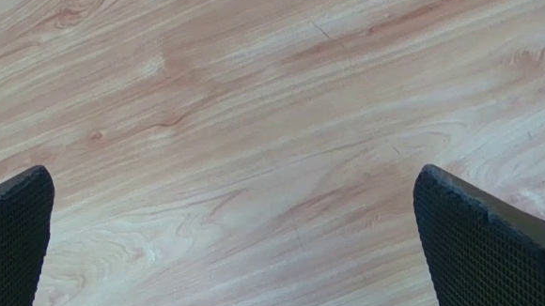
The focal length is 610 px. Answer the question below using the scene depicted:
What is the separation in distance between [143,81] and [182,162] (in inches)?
2.67

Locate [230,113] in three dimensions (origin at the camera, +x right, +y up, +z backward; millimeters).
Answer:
(-28, 27, -407)

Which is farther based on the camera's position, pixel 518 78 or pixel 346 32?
pixel 346 32

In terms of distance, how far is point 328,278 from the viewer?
37.9cm

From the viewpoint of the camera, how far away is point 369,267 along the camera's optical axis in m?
0.372

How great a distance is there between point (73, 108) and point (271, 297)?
19.9 cm

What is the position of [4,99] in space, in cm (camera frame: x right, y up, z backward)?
(-21.1, 4.2, -46.3)

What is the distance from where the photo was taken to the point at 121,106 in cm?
43.2

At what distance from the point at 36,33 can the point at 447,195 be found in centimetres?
41.3

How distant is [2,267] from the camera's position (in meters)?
0.114

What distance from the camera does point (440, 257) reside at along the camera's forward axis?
0.133 m

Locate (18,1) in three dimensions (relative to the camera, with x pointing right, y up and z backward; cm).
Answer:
(-20.5, 12.2, -46.8)

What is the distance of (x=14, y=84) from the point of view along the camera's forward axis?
46.1 centimetres

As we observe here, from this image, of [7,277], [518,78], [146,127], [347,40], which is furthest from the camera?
[146,127]

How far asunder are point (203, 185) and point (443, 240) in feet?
0.948

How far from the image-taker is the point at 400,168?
1.221 ft

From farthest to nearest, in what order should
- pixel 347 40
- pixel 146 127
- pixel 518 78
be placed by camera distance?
pixel 146 127 > pixel 347 40 > pixel 518 78

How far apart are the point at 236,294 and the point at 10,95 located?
0.773 ft

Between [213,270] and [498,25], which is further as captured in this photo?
[213,270]

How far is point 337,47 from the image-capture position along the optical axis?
0.390 m

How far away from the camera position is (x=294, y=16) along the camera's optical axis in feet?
1.313

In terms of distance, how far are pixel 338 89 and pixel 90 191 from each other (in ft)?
0.625

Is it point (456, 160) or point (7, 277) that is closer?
point (7, 277)
